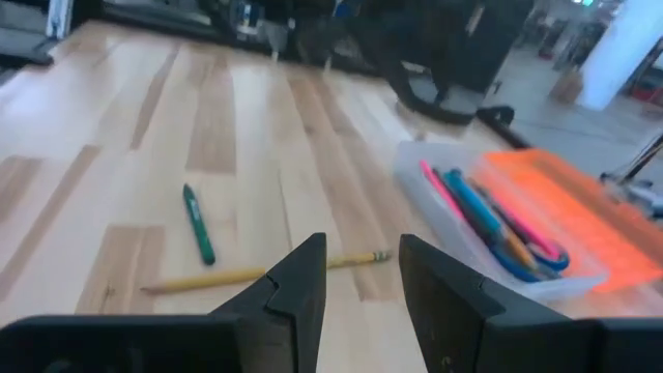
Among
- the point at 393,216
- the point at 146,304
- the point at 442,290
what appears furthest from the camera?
the point at 393,216

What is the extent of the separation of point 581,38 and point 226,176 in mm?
5599

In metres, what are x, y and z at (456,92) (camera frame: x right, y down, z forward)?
(0.261, -0.203, 0.710)

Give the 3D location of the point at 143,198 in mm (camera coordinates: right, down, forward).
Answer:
(-152, 8, 269)

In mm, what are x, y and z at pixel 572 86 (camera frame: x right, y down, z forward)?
(3228, -1380, 4502)

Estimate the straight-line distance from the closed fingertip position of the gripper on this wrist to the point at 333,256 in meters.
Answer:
0.170

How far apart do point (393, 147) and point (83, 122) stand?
1.174 ft

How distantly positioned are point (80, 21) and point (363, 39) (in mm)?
513

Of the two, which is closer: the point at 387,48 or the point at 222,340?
the point at 222,340

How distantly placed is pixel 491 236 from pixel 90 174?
354 millimetres

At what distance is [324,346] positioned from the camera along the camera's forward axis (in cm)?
21.1

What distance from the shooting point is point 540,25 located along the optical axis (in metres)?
4.639

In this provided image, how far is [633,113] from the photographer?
15.024 ft

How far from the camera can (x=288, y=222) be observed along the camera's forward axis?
0.961ft

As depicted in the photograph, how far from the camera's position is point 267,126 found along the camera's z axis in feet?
1.380

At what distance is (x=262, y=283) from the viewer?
7.1cm

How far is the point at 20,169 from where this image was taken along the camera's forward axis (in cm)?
25.9

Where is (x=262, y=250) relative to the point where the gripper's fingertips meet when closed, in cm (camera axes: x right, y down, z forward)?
(-6.4, 2.9, 15.1)

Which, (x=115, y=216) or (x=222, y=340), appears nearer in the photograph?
(x=222, y=340)

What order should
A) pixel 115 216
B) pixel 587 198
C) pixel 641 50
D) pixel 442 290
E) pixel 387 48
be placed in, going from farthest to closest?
1. pixel 641 50
2. pixel 587 198
3. pixel 387 48
4. pixel 115 216
5. pixel 442 290

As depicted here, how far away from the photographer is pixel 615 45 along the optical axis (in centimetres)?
412.3

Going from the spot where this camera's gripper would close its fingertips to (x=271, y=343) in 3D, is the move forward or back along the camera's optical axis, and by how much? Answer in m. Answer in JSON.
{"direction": "back", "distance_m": 0.064}

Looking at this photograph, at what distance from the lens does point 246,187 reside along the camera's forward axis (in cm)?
31.5

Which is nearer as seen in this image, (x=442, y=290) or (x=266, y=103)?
(x=442, y=290)

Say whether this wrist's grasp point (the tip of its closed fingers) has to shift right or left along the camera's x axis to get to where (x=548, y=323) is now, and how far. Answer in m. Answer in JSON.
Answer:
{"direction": "right", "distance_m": 0.018}

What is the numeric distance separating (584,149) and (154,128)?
4.049 metres

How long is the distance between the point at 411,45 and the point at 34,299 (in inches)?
12.31
